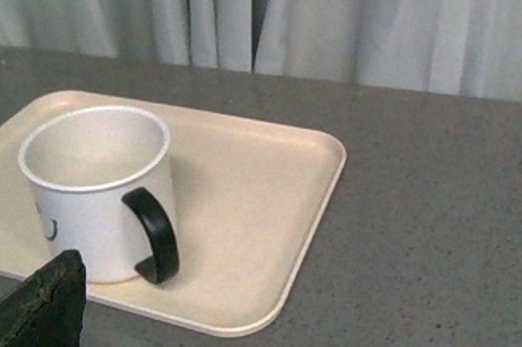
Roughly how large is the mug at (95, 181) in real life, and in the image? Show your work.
Real span ≈ 12.1 cm
Edge pixels: (90, 106), (104, 283)
Span in pixels = sqrt((104 - 90)^2 + (283 - 106)^2) = 178 px
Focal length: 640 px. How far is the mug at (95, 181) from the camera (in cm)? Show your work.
Depth = focal length * real span / span in pixels = 640 * 12.1 / 178 = 43.5 cm
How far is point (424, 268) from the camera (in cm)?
43.0
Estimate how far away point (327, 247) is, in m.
0.449
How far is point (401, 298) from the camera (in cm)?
40.8
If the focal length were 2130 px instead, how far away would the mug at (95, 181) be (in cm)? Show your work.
Depth = focal length * real span / span in pixels = 2130 * 12.1 / 178 = 144.8 cm
